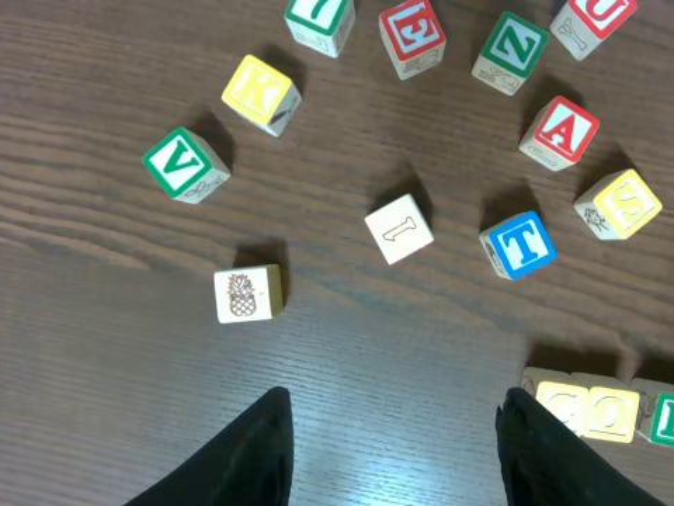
Assume the gripper stays where it is. Does the yellow-faced cube at pixel (x=263, y=96) need to move right to align with it? Reply YES or NO. -> YES.
Hey, is the blue-lettered cube at pixel (x=518, y=246) more than 300 mm away from the gripper's fingertips if you measure in a straight line? Reply YES or NO. -> NO.
Which way does the blue-lettered cube at pixel (x=518, y=246) have to go in the picture to reach the red-lettered cube at pixel (x=559, y=135)? Up or down? -> Up.
I'm trying to figure out the layout here. Is the red-lettered cube at pixel (x=559, y=135) on the left or the right of the yellow-faced cube at pixel (x=263, y=96) in the photo? -> Right.
Which vertical direction in image space decreases the gripper's distance from the yellow-faced cube at pixel (x=263, y=96)? -> Up.
